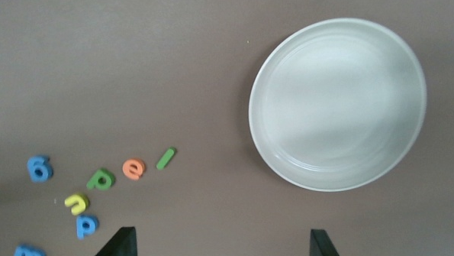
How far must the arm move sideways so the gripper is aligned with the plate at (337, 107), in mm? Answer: Right by 122mm.
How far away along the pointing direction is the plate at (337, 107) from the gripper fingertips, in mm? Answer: 195mm.
